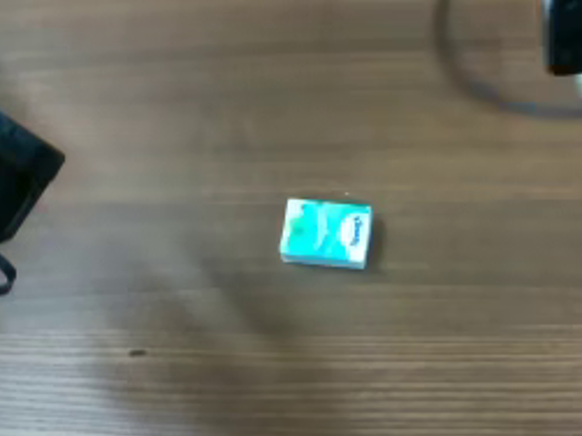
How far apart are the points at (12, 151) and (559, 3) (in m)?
0.373
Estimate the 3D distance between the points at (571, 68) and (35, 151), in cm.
36.2
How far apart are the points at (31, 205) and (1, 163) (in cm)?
3.3
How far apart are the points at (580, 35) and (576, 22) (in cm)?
1.0
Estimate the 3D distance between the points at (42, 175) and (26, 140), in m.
0.025
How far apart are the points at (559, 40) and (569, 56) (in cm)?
1.4
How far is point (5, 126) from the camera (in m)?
0.685
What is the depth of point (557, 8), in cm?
70.6
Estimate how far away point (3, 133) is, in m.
0.685
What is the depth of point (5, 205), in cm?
66.8
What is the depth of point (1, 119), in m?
0.690
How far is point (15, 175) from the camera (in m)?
0.667
